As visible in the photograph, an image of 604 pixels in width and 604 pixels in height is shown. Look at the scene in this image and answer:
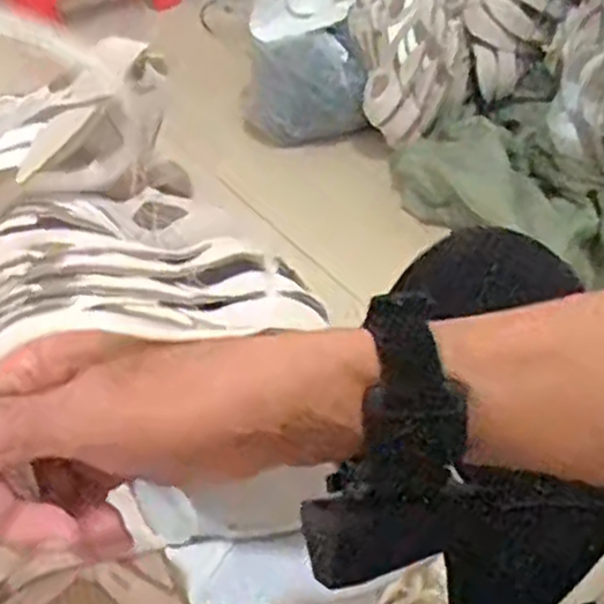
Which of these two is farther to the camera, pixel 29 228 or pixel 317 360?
pixel 29 228

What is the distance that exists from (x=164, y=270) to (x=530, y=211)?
2.877 ft

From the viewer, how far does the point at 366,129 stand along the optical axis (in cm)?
145.9

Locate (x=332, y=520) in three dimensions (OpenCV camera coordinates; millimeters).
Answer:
(11, 81, 303)

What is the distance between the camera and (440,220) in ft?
4.19

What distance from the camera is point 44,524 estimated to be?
0.26 m

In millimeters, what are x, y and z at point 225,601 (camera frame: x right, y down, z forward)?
(-42, 165, 449)

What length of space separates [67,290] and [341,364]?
0.28 meters

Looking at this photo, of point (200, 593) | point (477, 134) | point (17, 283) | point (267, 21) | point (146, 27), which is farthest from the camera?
point (146, 27)

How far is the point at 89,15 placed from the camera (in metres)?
2.15

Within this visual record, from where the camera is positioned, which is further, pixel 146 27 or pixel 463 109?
pixel 146 27

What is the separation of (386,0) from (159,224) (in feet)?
2.89

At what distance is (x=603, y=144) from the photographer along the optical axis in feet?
3.94

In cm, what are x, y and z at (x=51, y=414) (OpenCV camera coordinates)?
(-7.8, 3.5, 25.0)

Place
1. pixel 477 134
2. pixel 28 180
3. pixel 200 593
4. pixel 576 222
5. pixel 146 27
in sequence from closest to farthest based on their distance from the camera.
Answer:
1. pixel 200 593
2. pixel 28 180
3. pixel 576 222
4. pixel 477 134
5. pixel 146 27

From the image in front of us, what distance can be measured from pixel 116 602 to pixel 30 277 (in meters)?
0.25

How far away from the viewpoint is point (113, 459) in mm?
256

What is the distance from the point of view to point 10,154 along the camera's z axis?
0.58 metres

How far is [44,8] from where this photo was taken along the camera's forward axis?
209.9 centimetres

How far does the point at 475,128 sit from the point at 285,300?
0.99 metres

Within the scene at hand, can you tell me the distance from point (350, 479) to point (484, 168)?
1091 millimetres

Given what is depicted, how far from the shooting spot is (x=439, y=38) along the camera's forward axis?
140.3cm

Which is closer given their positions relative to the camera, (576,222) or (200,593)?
(200,593)
